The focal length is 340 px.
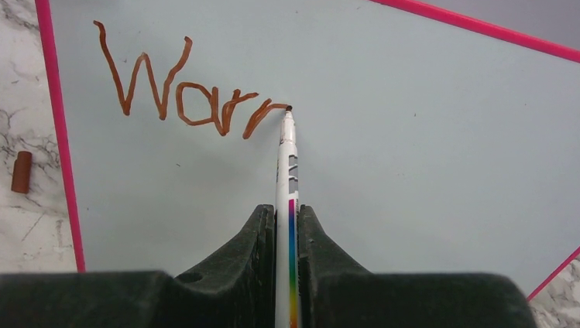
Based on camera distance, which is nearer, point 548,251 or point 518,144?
point 518,144

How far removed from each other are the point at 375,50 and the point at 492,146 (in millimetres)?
110

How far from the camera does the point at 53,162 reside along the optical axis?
1.124 feet

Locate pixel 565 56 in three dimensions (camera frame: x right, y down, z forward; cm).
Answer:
(16.1, -6.3, 19.0)

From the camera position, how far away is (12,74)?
36.0 cm

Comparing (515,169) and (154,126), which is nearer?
(154,126)

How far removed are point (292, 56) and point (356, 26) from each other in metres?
0.036

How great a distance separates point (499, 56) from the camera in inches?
7.34

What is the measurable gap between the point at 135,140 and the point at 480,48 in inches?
8.05

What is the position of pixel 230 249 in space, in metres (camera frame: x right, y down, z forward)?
(-0.016, 0.024, 0.093)

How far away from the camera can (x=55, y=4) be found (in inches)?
6.18

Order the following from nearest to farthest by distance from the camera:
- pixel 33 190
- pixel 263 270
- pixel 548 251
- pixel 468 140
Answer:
1. pixel 263 270
2. pixel 468 140
3. pixel 548 251
4. pixel 33 190

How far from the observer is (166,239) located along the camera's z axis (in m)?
0.253

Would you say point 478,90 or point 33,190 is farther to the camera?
point 33,190

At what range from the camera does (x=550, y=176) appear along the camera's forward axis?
0.239m

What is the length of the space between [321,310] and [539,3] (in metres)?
0.626

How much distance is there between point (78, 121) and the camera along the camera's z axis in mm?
192

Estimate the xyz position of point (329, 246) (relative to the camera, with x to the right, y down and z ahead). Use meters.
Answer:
(0.011, 0.023, 0.094)

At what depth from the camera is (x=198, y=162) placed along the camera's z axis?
21.4cm

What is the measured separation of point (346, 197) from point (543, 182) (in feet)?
0.491

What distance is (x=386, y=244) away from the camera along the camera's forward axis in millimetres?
268

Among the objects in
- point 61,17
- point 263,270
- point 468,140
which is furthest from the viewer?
point 468,140

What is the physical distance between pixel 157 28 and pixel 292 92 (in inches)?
2.94
